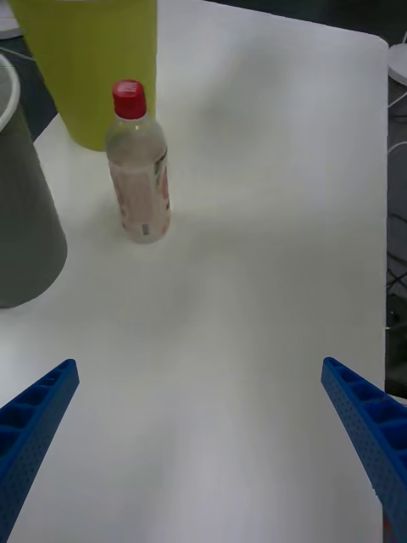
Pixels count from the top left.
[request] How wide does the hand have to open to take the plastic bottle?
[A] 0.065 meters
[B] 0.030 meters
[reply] A
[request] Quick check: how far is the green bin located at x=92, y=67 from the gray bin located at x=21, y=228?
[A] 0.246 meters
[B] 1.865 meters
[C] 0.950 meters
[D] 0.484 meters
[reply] A
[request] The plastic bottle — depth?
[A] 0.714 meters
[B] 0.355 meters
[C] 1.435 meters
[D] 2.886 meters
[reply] B
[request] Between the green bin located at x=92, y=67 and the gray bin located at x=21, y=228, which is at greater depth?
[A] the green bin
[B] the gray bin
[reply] A
